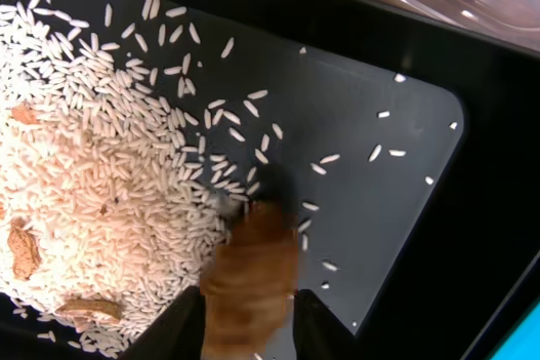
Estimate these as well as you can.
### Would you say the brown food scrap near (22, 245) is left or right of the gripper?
Left

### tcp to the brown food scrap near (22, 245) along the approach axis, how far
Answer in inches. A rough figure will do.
2 inches

